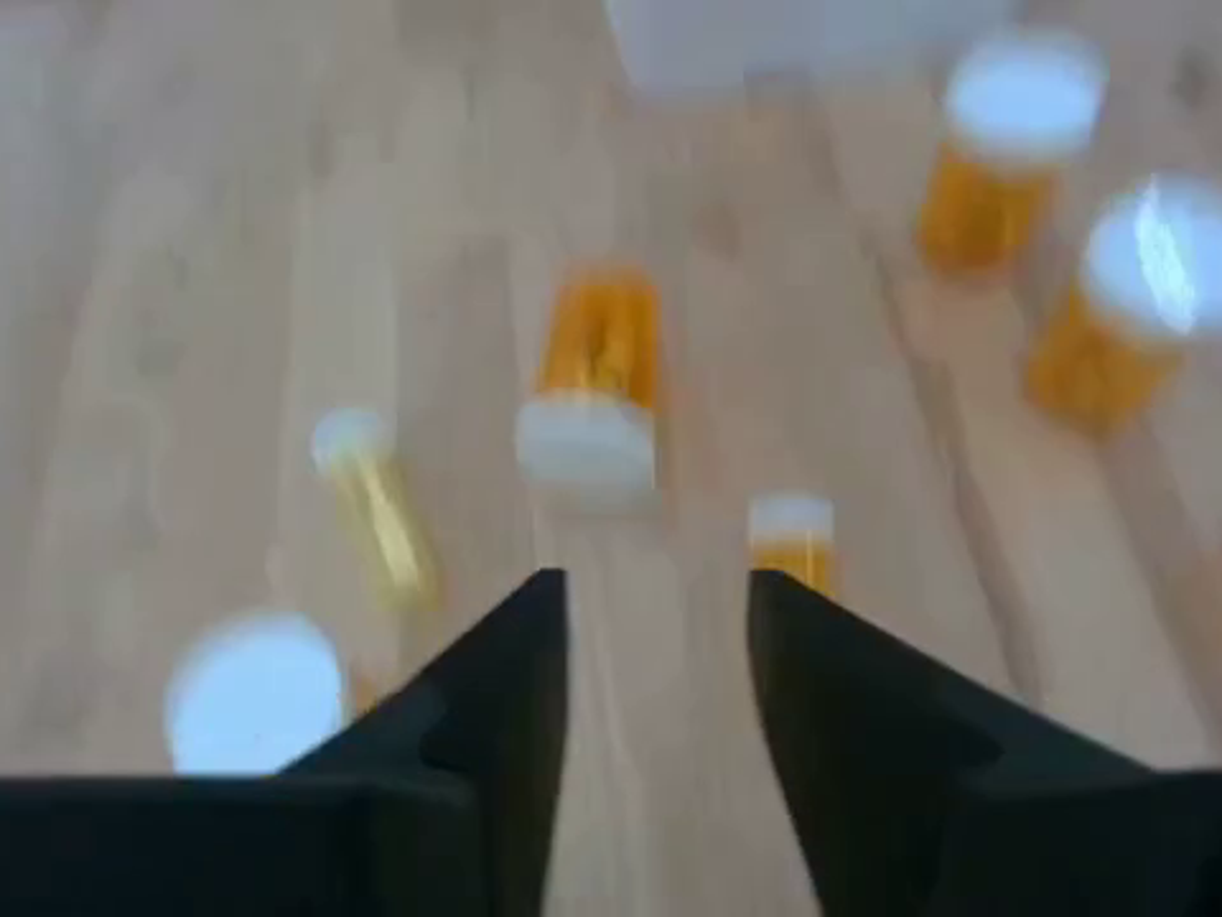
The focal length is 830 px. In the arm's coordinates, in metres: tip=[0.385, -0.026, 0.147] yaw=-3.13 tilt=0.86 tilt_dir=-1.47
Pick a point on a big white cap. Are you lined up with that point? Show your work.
Big white cap: at (1182, 245)
Going straight down, the gripper lands at: (683, 782)
Error right in the picture ≈ 0.145 m
Error up in the picture ≈ 0.125 m
Picture right, in the arm's axes = (cos(yaw), sin(yaw)) = (cos(-3.13), sin(-3.13)) = (-1.000, -0.012)
Picture up, in the arm's axes = (-sin(yaw), cos(yaw)) = (0.012, -1.000)
Move = error right × picture right + error up × picture up = 0.145 × (-1.000, -0.012) + 0.125 × (0.012, -1.000) = (-0.143, -0.127) m
Goal = tip + move = (0.385, -0.026) + (-0.143, -0.127) = (0.242, -0.153) m
Length of the move = √((-0.143)² + (-0.127)²) = 0.191 m
Lined up (within 0.02 m)? 0.191 ≥ 0.02, so no
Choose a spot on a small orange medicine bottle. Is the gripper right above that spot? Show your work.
Small orange medicine bottle: at (589, 416)
Going straight down, the gripper lands at: (683, 782)
Error right in the picture ≈ -0.022 m
Error up in the picture ≈ 0.098 m
Picture right, in the arm's axes = (cos(yaw), sin(yaw)) = (cos(-3.13), sin(-3.13)) = (-1.000, -0.012)
Picture up, in the arm's axes = (-sin(yaw), cos(yaw)) = (0.012, -1.000)
Move = error right × picture right + error up × picture up = -0.022 × (-1.000, -0.012) + 0.098 × (0.012, -1.000) = (0.023, -0.098) m
Goal = tip + move = (0.385, -0.026) + (0.023, -0.098) = (0.408, -0.124) m
Length of the move = √(0.023² + (-0.098)²) = 0.101 m
Lined up (within 0.02 m)? 0.101 ≥ 0.02, so no
